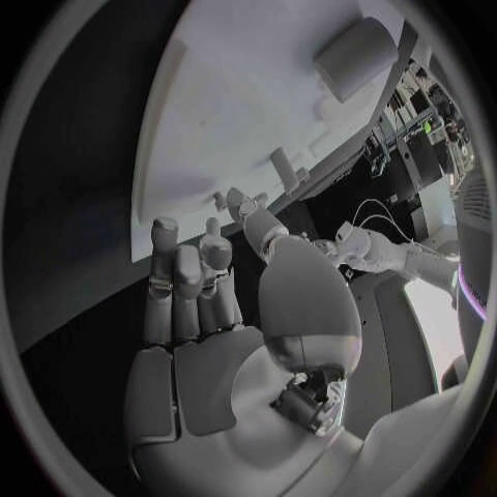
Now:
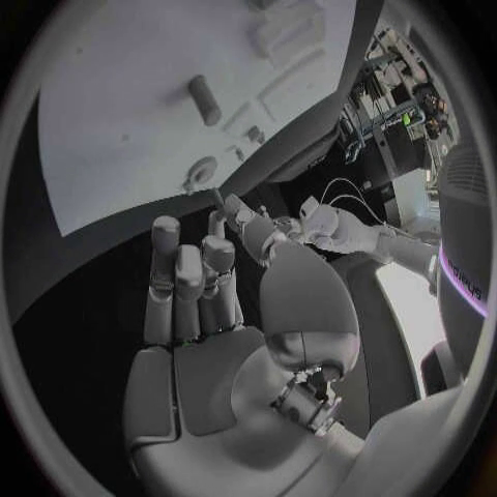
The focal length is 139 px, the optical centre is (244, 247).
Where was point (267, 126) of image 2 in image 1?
[311, 164]
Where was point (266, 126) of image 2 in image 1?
[310, 165]
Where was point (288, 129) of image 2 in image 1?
[324, 161]
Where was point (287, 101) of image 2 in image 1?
[329, 144]
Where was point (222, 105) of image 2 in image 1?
[283, 156]
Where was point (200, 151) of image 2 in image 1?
[257, 190]
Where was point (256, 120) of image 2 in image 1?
[303, 163]
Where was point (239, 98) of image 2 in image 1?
[296, 150]
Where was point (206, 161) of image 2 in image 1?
[260, 197]
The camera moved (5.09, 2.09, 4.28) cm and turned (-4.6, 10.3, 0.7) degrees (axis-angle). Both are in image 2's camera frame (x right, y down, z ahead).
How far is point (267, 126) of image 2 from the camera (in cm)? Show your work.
In image 1: (311, 164)
Lens distortion: too large to triangulate
Estimated depth ~ 24.2 cm
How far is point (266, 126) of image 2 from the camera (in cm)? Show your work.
In image 1: (310, 165)
Lens distortion: too large to triangulate
Estimated depth ~ 23.9 cm
